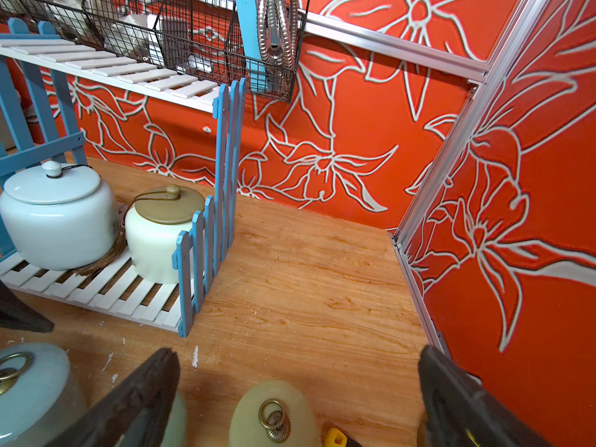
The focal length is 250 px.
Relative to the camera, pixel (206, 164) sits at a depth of 0.675 m.
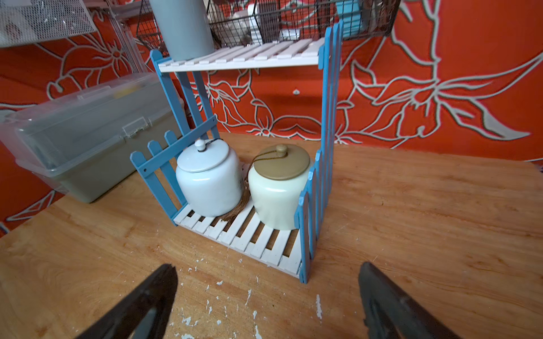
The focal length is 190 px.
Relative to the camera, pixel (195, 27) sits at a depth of 0.294 m.
